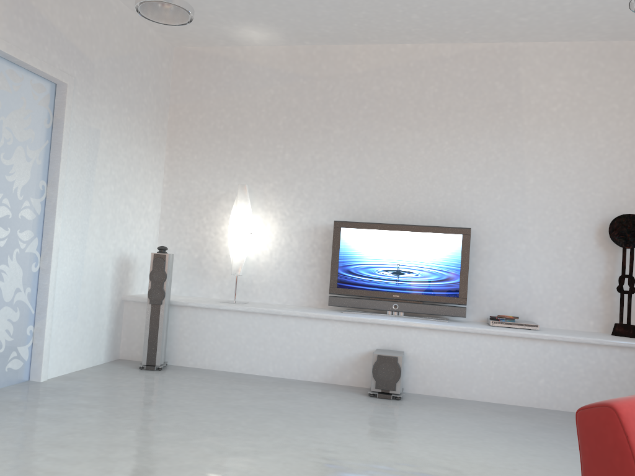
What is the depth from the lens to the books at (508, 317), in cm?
522.9
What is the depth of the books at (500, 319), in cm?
524.1
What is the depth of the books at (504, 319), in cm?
524.4
